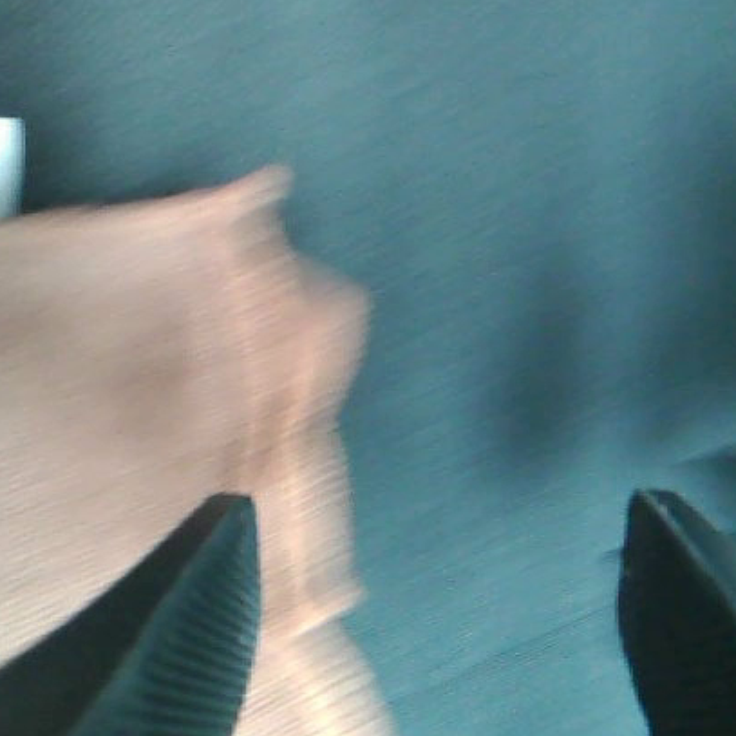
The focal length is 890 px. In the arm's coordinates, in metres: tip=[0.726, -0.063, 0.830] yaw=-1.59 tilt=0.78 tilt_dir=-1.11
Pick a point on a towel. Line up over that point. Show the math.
Towel: pixel (64, 434)
Spot straight below the gripper: (133, 454)
Offset right in the image ≈ -0.014 m
Offset up in the image ≈ 0.006 m
Image right, in the arm's axes = (cos(yaw), sin(yaw)) = (cos(-1.59), sin(-1.59)) = (-0.019, -1.000)
Image up, in the arm's axes = (-sin(yaw), cos(yaw)) = (1.000, -0.019)
Move = offset right * image right + offset up * image up = -0.014 * (-0.019, -1.000) + 0.006 * (1.000, -0.019) = (0.006, 0.014) m
Target = tip + move = (0.726, -0.063) + (0.006, 0.014) = (0.732, -0.049) m
Length of the move = sqrt(0.006^2 + 0.014^2) = 0.015 m
Lined up before moving (within 0.02 m)? 0.015 < 0.02, so yes
